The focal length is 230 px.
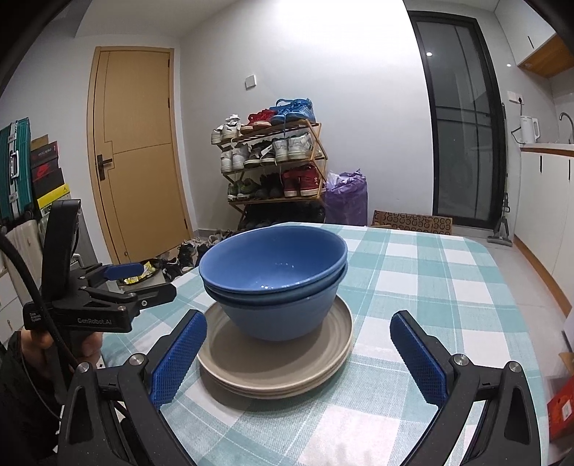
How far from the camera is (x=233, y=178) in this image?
1629 mm

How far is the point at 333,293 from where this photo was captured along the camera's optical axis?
0.208 m

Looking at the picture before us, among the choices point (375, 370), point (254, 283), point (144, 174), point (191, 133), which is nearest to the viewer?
point (375, 370)

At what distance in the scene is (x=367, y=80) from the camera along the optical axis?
3.435ft

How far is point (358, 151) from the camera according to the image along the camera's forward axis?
124.4 centimetres

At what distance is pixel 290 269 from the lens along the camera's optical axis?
1.038 feet

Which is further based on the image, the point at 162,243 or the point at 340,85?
the point at 162,243

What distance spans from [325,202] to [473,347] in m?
1.012

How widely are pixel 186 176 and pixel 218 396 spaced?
7.487ft

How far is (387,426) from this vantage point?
13.3cm

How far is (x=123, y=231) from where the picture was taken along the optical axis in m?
1.590

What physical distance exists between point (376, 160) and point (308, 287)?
4.059 ft

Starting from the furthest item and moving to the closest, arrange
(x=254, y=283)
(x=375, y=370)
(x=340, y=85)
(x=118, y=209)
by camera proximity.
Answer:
(x=118, y=209) > (x=340, y=85) > (x=254, y=283) > (x=375, y=370)

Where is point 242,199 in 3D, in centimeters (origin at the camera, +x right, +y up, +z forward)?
(-29.3, 22.1, 145.5)

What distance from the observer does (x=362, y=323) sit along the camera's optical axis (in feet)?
0.935

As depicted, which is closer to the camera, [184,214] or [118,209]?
[118,209]

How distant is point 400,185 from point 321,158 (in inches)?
19.57

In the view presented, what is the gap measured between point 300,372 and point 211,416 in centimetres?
11.1

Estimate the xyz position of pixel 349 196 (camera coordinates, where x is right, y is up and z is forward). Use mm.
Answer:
(306, 183, 1068)

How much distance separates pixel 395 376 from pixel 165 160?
2.304 m

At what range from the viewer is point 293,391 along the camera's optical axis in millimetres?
167

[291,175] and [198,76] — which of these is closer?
[291,175]

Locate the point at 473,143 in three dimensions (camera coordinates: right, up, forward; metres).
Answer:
(1.531, 0.792, 1.271)
